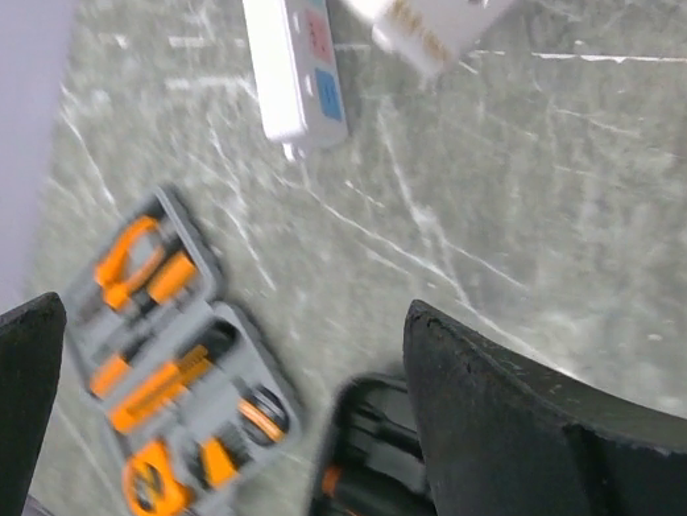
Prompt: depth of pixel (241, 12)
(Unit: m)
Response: 0.478

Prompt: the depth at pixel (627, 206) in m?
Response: 0.346

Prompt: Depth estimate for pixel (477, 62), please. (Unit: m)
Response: 0.386

